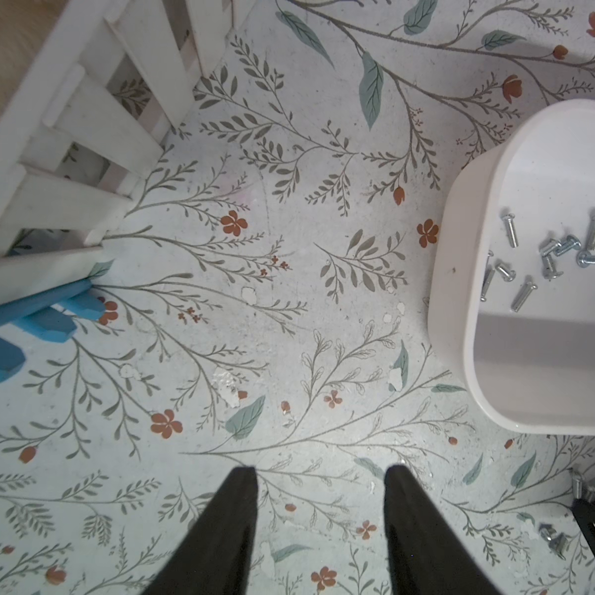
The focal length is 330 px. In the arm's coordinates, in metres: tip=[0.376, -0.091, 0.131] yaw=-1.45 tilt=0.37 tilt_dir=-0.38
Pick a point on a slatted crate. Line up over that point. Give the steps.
Slatted crate: pixel (42, 169)
Going straight down, the gripper lands at: (292, 349)
Gap right in the picture ≈ -0.083 m
Gap up in the picture ≈ 0.087 m
Picture right, in the arm's axes = (cos(yaw), sin(yaw)) = (cos(-1.45), sin(-1.45)) = (0.121, -0.993)
Picture up, in the arm's axes = (-sin(yaw), cos(yaw)) = (0.993, 0.121)
Move = gap right × picture right + gap up × picture up = -0.083 × (0.121, -0.993) + 0.087 × (0.993, 0.121) = (0.076, 0.093) m
Target = tip + move = (0.376, -0.091) + (0.076, 0.093) = (0.452, 0.002) m
Length of the move = √(0.076² + 0.093²) = 0.120 m
Lined up to begin with (within 0.02 m)? 0.120 ≥ 0.02, so no
